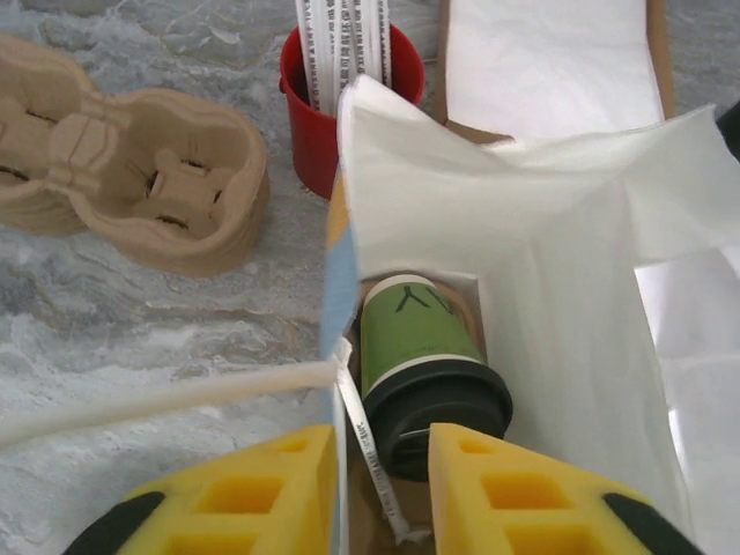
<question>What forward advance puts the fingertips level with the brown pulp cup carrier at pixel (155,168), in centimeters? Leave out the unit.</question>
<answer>24.9</answer>
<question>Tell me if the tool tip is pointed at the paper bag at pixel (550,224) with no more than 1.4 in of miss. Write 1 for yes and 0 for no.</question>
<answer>0</answer>
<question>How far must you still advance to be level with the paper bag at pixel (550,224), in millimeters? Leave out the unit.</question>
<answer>145</answer>
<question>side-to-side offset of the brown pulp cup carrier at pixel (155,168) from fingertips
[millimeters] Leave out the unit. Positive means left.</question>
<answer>159</answer>
